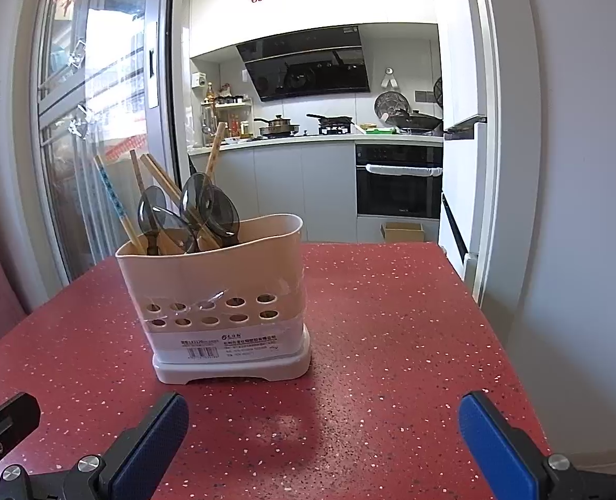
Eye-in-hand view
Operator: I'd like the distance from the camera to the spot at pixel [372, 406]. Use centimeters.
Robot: 22.9cm.
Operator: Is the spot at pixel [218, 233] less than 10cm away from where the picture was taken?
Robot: No.
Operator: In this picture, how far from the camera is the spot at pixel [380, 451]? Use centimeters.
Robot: 18.7cm.
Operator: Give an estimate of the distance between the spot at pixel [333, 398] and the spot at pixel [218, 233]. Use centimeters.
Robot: 17.2cm.
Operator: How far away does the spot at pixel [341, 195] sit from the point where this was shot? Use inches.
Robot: 78.1in.
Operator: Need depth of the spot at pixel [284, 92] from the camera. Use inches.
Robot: 91.4in.
